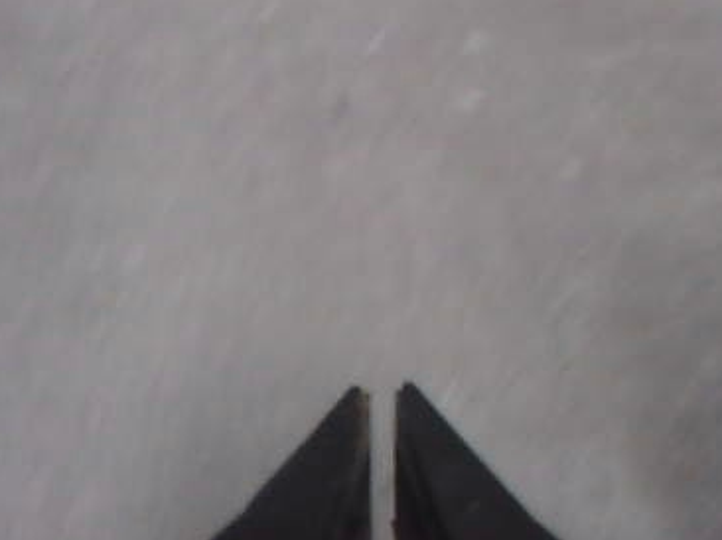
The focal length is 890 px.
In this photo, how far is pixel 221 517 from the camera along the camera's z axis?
0.297m

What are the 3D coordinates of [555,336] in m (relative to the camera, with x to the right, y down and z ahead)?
(0.079, 0.027, 0.364)

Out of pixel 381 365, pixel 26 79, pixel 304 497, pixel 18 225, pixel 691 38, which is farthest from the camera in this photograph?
pixel 691 38

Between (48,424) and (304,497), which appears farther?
(48,424)

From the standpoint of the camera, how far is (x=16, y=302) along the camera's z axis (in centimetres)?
36.4

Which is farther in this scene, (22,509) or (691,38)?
(691,38)

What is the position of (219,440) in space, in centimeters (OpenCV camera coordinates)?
(-4.9, 5.9, 31.9)

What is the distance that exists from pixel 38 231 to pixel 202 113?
0.385 ft

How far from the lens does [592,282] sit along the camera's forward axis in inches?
15.35

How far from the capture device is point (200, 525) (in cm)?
29.4

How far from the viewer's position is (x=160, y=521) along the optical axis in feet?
0.968

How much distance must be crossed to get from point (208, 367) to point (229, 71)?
225 mm

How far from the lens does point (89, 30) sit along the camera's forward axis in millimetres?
539

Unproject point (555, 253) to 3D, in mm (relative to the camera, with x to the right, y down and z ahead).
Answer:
(88, -8, 404)

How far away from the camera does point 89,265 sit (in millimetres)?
382

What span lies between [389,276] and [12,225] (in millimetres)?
168

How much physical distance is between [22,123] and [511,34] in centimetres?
29.9

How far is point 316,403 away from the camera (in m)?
0.333

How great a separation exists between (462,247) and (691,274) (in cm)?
10.2

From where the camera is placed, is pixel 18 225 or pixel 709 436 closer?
pixel 709 436

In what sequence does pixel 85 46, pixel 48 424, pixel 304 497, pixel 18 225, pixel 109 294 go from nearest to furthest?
pixel 304 497 < pixel 48 424 < pixel 109 294 < pixel 18 225 < pixel 85 46

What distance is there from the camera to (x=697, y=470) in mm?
318

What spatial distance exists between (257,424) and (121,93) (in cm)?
23.9
